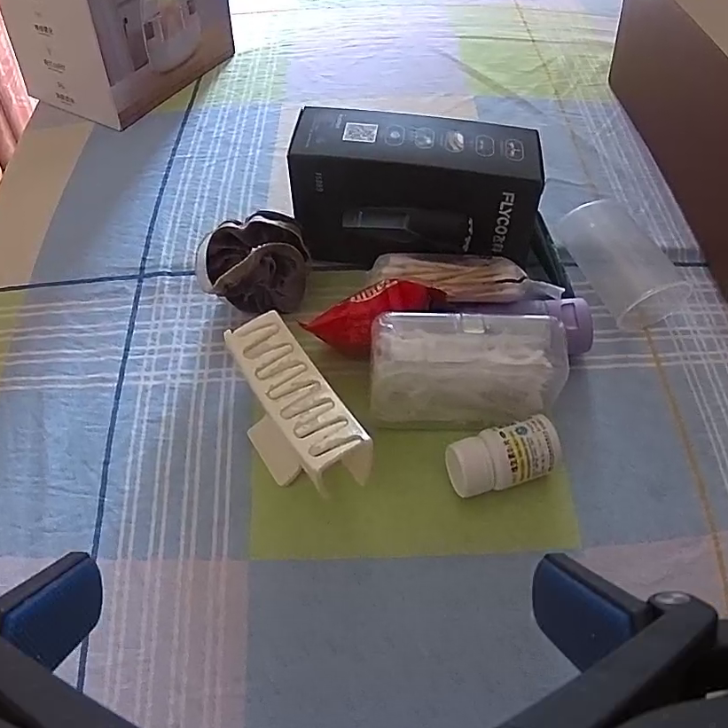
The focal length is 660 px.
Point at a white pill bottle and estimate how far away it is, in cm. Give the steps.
Position in the image: (502, 456)
Endpoints: (495, 427), (512, 487)
Apparent size = √((512 − 495)² + (487 − 427)²) = 62 px
Actual size ≈ 2.7 cm
Depth = focal length × actual size / apparent size = 660 × 2.7 / 62 = 28.7 cm
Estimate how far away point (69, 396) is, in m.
0.334
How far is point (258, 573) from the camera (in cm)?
27.8
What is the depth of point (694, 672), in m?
0.079
